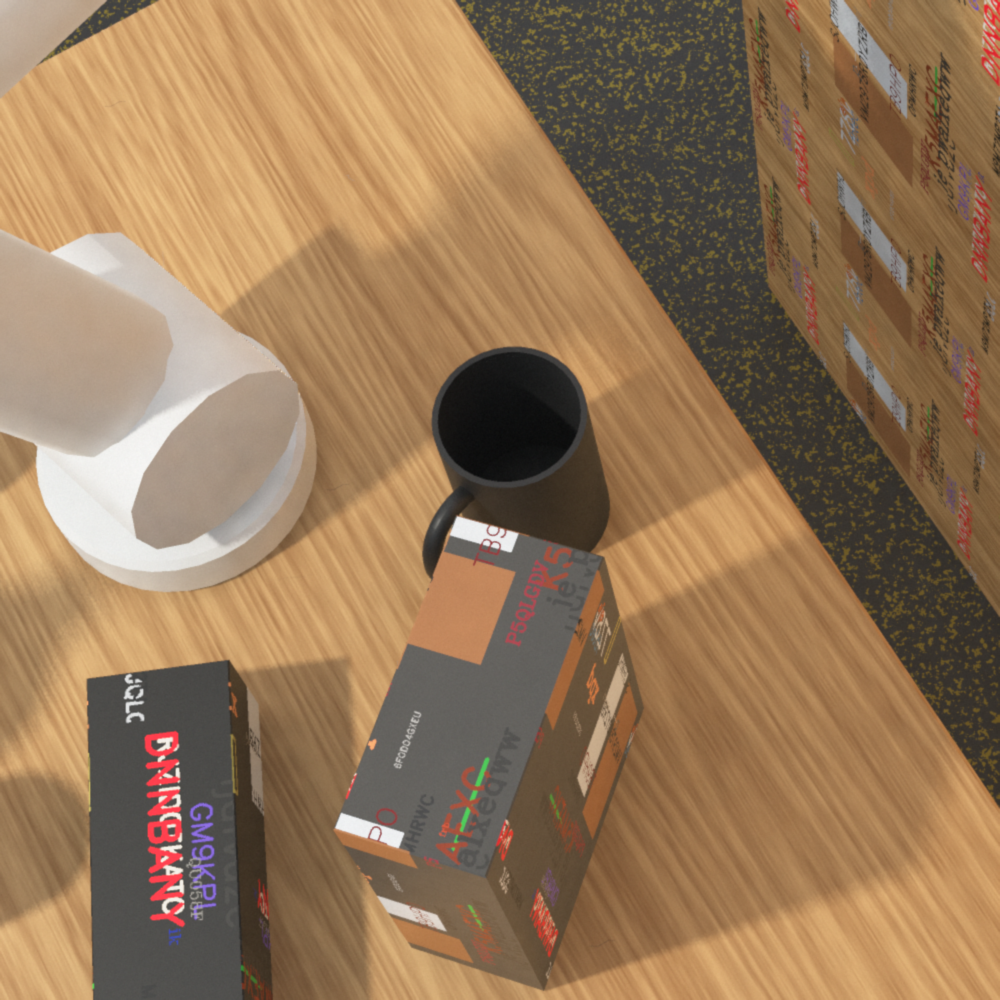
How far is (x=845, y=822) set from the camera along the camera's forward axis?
124.8 centimetres

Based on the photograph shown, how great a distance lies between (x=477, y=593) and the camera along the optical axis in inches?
43.82

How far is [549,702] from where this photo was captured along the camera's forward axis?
1089mm

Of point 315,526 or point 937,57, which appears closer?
point 315,526

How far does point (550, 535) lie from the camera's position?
1.280 meters

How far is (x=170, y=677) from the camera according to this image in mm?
1256

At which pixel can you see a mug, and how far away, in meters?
[518, 439], 1.340 meters

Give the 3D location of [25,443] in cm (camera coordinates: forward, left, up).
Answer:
(139.5, 25.2, 3.0)

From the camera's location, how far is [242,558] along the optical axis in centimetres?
133.0

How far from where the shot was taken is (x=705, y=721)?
1279 millimetres

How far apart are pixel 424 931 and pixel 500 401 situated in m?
0.266

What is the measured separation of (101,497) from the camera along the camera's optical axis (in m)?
1.259

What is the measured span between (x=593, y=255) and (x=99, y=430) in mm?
314

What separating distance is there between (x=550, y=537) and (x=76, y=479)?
0.232 meters

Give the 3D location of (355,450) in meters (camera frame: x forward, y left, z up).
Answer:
(1.366, 0.075, 0.026)

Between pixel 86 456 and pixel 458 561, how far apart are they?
22.3 centimetres

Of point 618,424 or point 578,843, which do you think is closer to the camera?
point 578,843

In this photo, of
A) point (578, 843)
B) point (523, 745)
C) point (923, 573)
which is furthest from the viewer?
point (923, 573)
